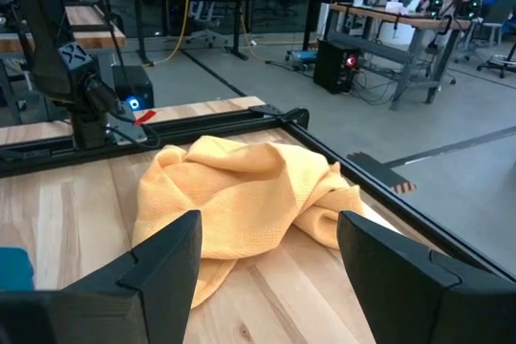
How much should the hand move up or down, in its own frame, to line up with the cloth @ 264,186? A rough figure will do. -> Down 11 centimetres.
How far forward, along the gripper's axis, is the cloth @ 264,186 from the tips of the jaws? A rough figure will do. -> 29 centimetres.
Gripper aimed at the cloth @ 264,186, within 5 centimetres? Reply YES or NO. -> NO
